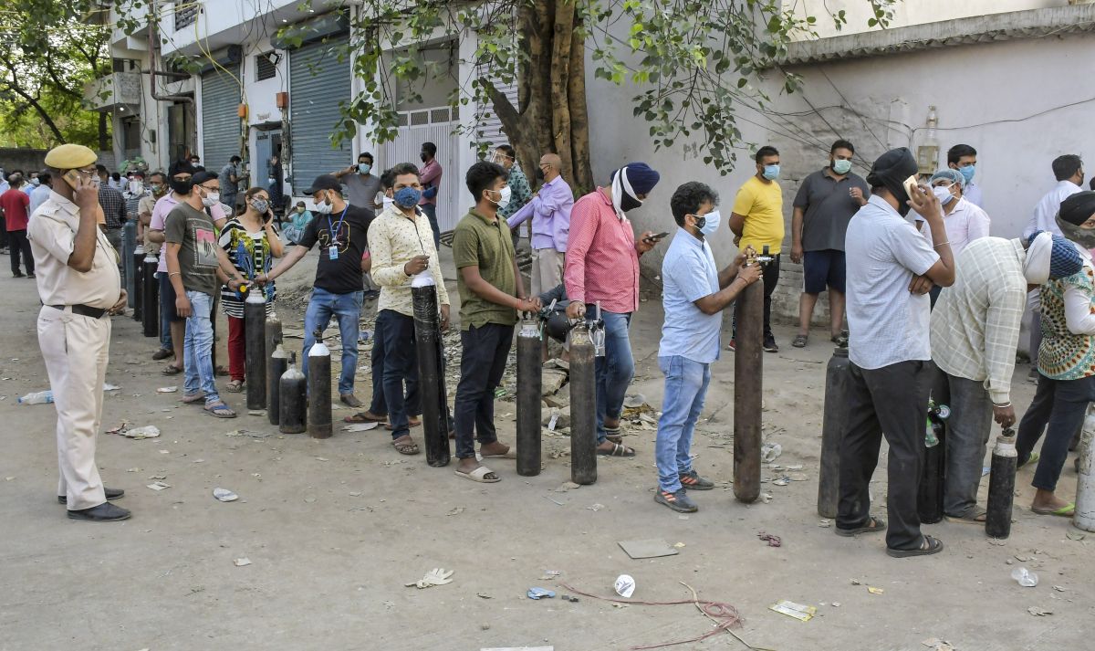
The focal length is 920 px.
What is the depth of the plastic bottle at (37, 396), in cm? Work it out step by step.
Endpoints: (17, 399), (53, 396)
Physical span ≈ 29.5 cm
Span in the image = √((53 - 17)² + (399 - 396)²) = 36 px
Distance from the camera = focal length · physical span / span in the image = 920 · 29.5 / 36 = 753.9 cm
